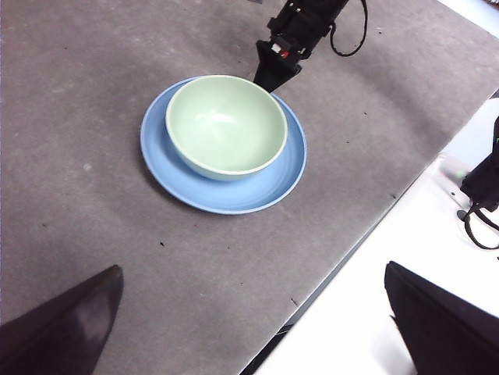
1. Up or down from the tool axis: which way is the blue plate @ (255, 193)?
down
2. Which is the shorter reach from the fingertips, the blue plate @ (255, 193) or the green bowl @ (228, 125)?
blue plate
